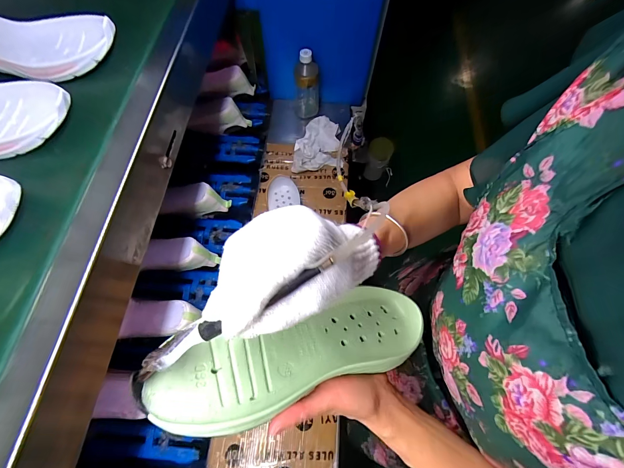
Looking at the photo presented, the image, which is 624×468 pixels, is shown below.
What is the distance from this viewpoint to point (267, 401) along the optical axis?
238 millimetres

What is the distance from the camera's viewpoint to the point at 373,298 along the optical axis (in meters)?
0.33

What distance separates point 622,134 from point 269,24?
28.98 inches

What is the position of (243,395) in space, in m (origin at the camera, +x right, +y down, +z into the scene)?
(-0.055, 0.131, 0.238)

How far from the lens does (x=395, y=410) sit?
0.929ft

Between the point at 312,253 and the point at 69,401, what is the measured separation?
0.65m

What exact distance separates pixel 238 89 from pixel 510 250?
2.801 ft

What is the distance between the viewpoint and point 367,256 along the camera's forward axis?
26.3 centimetres

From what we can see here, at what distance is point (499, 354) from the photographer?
0.20 meters

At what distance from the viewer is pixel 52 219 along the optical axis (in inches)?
12.27

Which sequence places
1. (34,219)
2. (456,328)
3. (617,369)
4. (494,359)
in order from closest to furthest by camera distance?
(617,369) → (494,359) → (456,328) → (34,219)

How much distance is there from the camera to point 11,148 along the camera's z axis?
1.030 feet

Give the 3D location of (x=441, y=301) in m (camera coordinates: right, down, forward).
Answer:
(0.126, 0.065, 0.284)

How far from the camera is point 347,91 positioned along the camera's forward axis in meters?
1.04

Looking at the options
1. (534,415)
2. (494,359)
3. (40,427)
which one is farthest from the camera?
(40,427)

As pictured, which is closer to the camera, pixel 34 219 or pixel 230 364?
pixel 230 364

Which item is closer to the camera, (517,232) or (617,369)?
(617,369)

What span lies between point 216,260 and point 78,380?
337 mm

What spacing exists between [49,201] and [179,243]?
33.1cm

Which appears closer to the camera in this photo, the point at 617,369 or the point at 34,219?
the point at 617,369

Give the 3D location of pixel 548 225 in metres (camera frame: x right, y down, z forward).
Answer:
(0.153, -0.006, 0.189)

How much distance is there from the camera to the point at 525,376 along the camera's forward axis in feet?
0.60

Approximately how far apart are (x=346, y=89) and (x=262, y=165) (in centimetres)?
47.3
